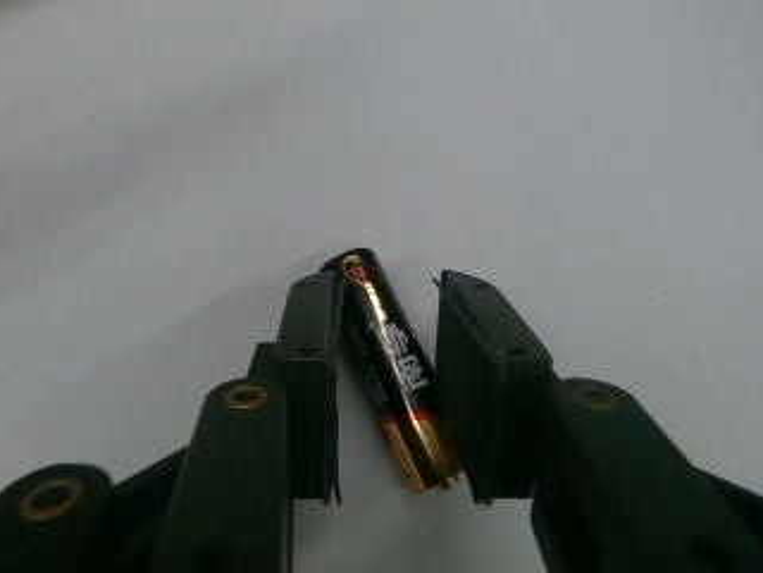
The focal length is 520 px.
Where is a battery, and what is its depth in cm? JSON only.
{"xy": [394, 366], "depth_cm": 9.2}
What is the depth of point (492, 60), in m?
0.151
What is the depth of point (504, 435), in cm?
7.2
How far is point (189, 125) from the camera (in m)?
0.135
